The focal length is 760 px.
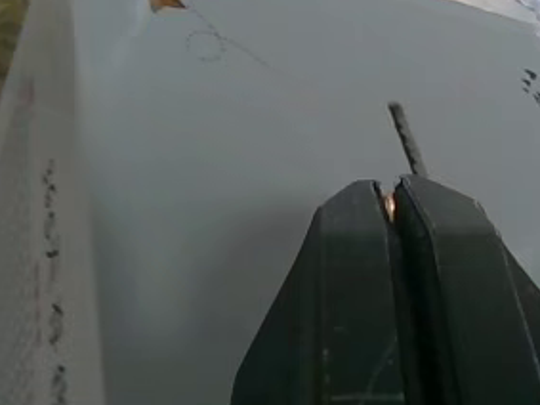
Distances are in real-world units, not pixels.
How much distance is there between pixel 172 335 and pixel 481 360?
44 millimetres

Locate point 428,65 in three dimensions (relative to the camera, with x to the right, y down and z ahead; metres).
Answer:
(0.033, -0.028, 0.152)

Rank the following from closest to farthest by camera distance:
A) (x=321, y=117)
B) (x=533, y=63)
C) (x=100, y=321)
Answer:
(x=100, y=321) → (x=321, y=117) → (x=533, y=63)

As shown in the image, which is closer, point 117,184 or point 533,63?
point 117,184

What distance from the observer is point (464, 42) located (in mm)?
164

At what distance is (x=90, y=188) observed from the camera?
10.3 cm

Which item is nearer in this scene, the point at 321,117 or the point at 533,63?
the point at 321,117

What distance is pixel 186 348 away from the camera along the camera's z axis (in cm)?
9.5

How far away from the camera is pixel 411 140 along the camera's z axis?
0.440ft

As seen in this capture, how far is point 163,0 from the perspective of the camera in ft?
0.422

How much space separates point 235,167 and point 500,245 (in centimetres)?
4.8

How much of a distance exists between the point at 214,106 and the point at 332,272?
0.052m

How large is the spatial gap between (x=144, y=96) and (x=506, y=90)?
0.084 m

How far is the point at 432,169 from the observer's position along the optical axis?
133mm

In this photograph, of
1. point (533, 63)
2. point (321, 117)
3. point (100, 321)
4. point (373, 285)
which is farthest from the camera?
point (533, 63)

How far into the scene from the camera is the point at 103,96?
112mm

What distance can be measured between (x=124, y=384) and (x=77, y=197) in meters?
0.028

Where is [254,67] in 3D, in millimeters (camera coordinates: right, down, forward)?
(-2, -23, 129)

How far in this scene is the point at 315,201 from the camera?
0.118m

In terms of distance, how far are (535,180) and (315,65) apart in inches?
1.94

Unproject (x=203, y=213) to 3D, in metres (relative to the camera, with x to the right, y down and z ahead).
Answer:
(-0.009, 0.001, 0.108)

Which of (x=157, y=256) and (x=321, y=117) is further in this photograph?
(x=321, y=117)

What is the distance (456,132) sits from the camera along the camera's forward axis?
5.62 inches
